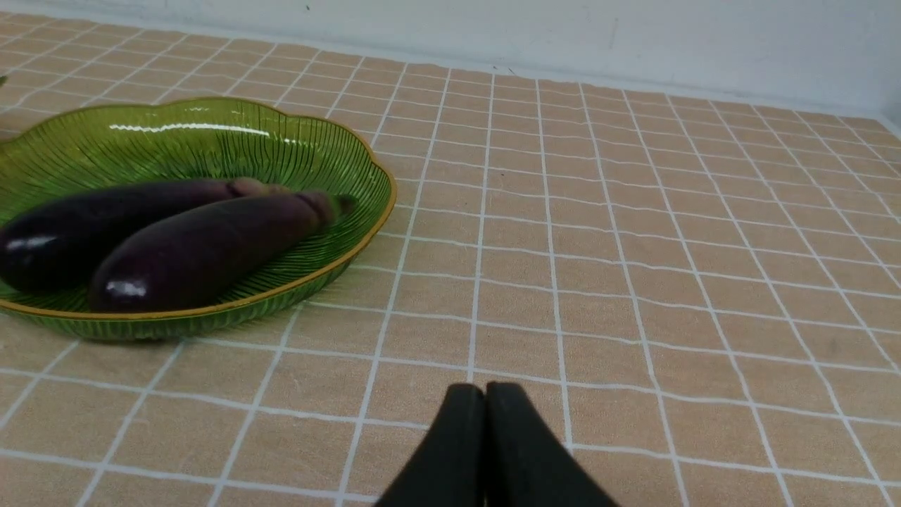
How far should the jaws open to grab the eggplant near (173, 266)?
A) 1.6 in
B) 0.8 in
A) 1.6 in
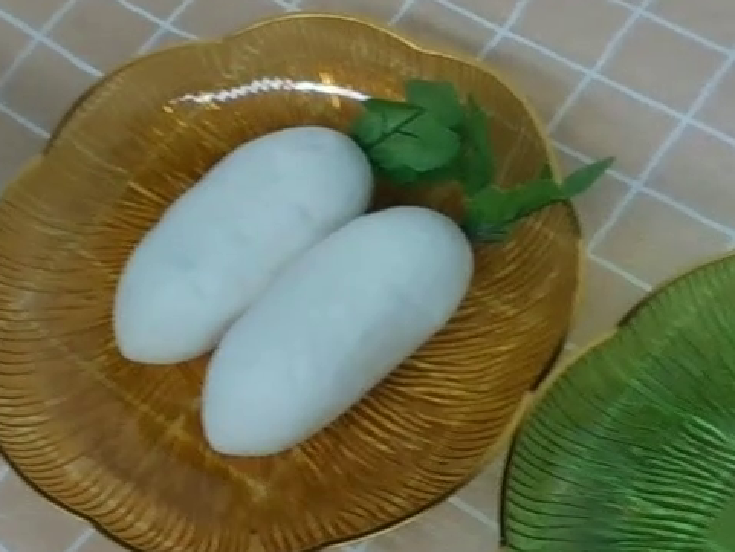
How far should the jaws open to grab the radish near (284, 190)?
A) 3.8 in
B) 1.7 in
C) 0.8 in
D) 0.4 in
B) 1.7 in
